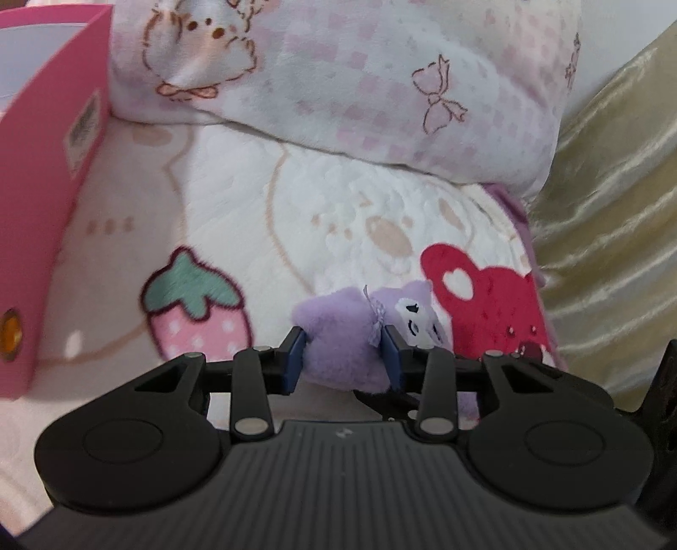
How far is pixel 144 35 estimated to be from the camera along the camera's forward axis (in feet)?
0.486

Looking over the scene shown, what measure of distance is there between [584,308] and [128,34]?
774 millimetres

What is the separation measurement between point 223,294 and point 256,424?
0.129 meters

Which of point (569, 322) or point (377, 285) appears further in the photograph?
point (569, 322)

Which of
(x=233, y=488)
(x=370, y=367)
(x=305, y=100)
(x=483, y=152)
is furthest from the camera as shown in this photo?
(x=483, y=152)

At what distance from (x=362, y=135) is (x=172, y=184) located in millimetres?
166

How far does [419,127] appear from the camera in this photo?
0.271 metres

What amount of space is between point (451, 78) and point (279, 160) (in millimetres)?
176

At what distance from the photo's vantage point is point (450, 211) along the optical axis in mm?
323

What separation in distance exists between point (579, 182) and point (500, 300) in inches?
20.23

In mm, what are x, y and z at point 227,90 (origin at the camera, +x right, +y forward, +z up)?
(-87, 203, 129)

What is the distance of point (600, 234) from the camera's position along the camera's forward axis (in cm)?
53.7

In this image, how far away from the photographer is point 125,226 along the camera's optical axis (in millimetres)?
164

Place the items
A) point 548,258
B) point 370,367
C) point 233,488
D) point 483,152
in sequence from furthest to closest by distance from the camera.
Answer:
point 548,258 > point 483,152 > point 370,367 > point 233,488

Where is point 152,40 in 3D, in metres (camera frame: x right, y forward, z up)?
(-0.136, 0.154, 0.159)

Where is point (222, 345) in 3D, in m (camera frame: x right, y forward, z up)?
(-0.067, 0.164, -0.047)

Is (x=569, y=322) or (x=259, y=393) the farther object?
(x=569, y=322)

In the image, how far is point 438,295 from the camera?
0.259 m

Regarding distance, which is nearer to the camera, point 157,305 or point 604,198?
point 157,305

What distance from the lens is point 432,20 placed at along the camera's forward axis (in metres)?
0.217

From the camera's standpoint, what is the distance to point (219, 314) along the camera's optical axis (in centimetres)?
17.2

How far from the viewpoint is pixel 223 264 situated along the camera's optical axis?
18.6 cm

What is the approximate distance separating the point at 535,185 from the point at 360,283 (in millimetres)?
337
